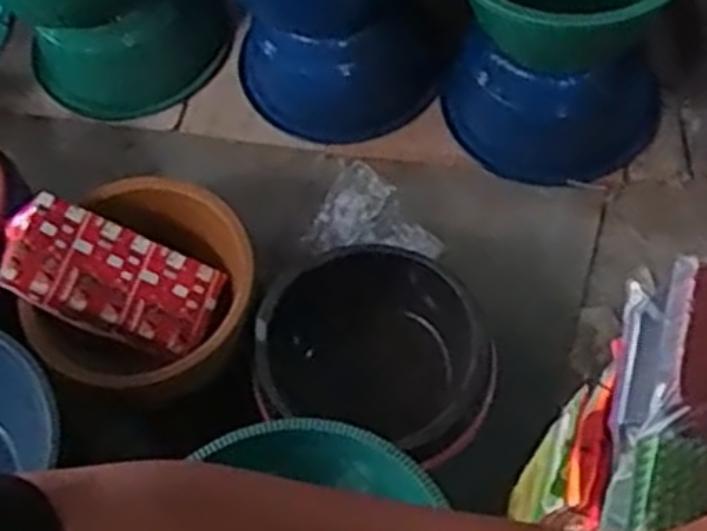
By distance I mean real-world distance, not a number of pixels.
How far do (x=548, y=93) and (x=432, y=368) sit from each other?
0.492 meters

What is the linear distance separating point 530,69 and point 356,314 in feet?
1.667

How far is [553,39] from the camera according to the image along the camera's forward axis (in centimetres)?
151.7

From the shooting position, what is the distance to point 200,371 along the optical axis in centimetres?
136.5

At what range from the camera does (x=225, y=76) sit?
1.730 meters

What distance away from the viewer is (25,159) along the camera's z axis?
170.2cm

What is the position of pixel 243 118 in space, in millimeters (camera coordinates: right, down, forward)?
(-200, -268, 1776)

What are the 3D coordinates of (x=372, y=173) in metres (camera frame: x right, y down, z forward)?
(0.031, -0.154, 1.633)

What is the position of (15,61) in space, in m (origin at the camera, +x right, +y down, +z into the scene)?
(-0.596, -0.359, 1.720)

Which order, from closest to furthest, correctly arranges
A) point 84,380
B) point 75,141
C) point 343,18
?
1. point 84,380
2. point 343,18
3. point 75,141

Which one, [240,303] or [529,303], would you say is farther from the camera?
[529,303]

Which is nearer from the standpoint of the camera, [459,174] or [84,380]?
[84,380]

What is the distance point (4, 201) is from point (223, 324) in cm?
41.9

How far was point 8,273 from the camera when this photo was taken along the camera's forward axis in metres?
1.320

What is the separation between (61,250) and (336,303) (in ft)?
1.290

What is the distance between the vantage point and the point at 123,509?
0.402 meters

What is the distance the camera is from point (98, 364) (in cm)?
138.1

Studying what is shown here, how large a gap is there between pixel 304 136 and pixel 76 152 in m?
0.402

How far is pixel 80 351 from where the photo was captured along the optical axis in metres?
1.380

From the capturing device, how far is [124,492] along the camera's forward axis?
405mm

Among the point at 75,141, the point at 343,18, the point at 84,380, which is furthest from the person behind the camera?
the point at 75,141

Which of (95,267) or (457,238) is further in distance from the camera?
(457,238)

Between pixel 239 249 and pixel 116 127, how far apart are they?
16.76 inches
